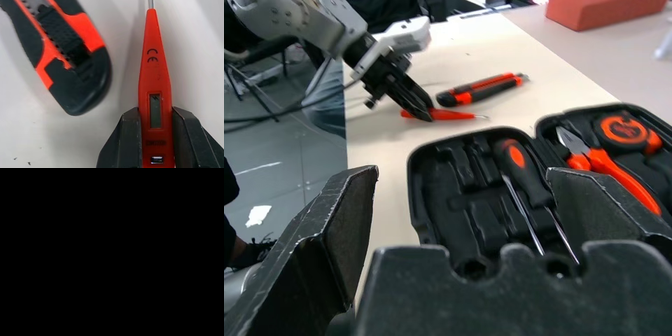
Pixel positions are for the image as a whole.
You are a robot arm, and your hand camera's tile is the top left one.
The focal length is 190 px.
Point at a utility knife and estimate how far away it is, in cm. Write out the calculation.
Location: (58, 50)
Edges: (27, 56), (90, 20)
Span in the image = √((90 − 27)² + (56 − 20)²) = 73 px
True span ≈ 3.9 cm
Distance from the camera = focal length × true span ÷ span in the image = 190 × 3.9 ÷ 73 = 10.2 cm
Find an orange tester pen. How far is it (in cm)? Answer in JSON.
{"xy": [155, 128], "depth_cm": 8.8}
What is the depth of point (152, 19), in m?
0.10
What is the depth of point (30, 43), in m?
0.10
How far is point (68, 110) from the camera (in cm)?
9.5
